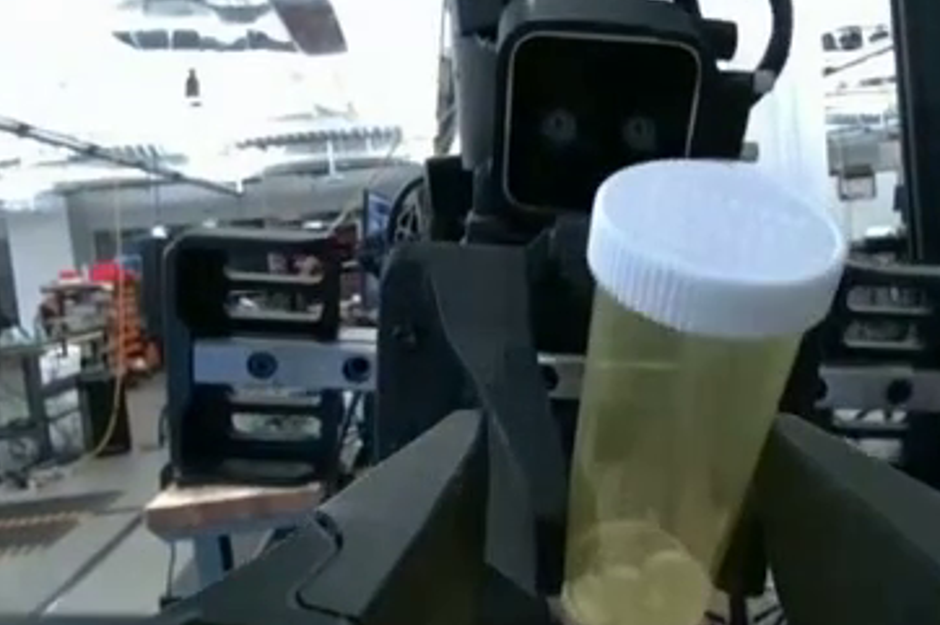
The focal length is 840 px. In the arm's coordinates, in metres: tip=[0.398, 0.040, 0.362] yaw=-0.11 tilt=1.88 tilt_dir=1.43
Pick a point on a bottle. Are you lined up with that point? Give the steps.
Bottle: pixel (673, 431)
Going straight down, the gripper lands at: (651, 568)
Error right in the image ≈ 0.003 m
Error up in the image ≈ -0.018 m (measured in the arm's xy plane; from this camera angle, the point appears above the landing spot)
Image right, in the arm's axes = (cos(yaw), sin(yaw)) = (cos(-0.11), sin(-0.11)) = (0.994, -0.110)
Image up, in the arm's axes = (-sin(yaw), cos(yaw)) = (0.110, 0.994)
Move = error right × image right + error up × image up = 0.003 × (0.994, -0.110) + (-0.018) × (0.110, 0.994) = (0.001, -0.018) m
Target = tip + move = (0.398, 0.040) + (0.001, -0.018) = (0.399, 0.022) m
Distance to move = √(0.001² + (-0.018)²) = 0.018 m
Lined up (within 0.02 m)? 0.018 < 0.02, so yes
